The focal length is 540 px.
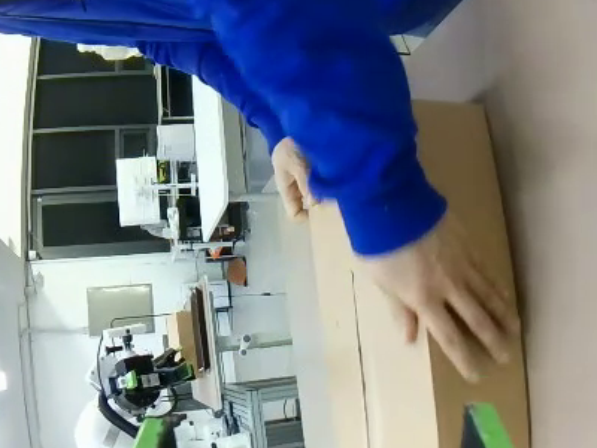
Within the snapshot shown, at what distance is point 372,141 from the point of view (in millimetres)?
354

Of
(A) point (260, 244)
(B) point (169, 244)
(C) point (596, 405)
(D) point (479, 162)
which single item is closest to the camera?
(C) point (596, 405)

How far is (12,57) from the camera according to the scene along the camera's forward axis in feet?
16.135

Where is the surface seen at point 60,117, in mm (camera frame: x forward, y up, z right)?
(5359, 1181, -2537)

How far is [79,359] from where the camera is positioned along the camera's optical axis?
495.9 centimetres

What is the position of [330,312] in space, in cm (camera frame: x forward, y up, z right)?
(62.1, -10.3, 3.7)

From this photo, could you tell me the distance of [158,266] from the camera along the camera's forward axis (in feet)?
17.746

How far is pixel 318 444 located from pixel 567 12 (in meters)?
0.871

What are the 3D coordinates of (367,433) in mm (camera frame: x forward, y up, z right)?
(534, -218, 73)

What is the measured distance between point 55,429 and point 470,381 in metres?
5.348

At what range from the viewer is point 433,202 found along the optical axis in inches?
15.12

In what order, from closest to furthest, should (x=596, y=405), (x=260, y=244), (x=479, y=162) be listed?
(x=596, y=405) < (x=479, y=162) < (x=260, y=244)

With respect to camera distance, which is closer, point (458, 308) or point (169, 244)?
point (458, 308)

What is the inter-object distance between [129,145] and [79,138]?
544 millimetres

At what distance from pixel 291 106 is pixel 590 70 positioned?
22.9 cm

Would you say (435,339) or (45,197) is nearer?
(435,339)

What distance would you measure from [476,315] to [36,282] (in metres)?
5.371

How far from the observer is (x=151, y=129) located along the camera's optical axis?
18.583 feet

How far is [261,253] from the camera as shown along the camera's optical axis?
168.89 inches

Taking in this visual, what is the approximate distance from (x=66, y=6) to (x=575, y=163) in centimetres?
51.5

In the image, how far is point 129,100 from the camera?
5623 millimetres

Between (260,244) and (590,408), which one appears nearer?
(590,408)

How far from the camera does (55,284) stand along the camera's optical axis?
16.561ft
